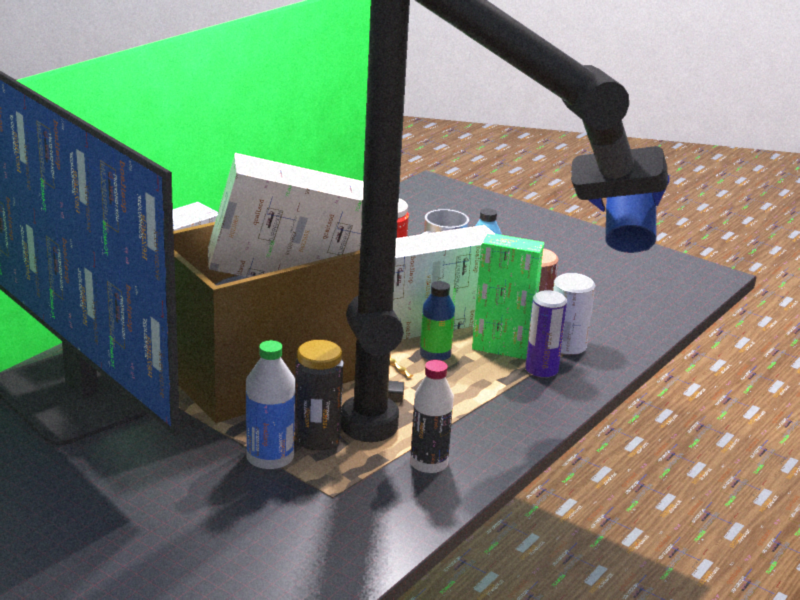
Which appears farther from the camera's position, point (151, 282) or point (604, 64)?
point (604, 64)

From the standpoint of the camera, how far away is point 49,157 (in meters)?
1.743

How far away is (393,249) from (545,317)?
0.352m

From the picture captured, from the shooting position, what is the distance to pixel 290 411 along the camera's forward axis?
1.761m

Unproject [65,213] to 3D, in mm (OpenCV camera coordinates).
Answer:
(-456, -118, 1753)

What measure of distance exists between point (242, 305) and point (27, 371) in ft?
1.276

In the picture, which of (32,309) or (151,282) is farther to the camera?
(32,309)

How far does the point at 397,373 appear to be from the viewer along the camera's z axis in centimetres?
203.1

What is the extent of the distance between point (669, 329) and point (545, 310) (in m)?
0.335

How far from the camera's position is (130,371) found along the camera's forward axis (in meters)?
1.731

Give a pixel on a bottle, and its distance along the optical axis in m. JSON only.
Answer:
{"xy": [270, 410], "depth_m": 1.741}

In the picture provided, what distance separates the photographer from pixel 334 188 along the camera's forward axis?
6.157 feet

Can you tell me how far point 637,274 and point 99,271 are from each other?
3.553 ft

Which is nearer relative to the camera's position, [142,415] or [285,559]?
[285,559]

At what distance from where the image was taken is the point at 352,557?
162.9 cm

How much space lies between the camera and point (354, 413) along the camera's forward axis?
6.095 feet

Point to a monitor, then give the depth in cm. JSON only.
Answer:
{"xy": [86, 271], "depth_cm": 175.2}

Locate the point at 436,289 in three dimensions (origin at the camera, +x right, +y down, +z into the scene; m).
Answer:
(0.057, -0.017, 2.025)

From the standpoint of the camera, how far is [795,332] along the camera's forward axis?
3.546 metres
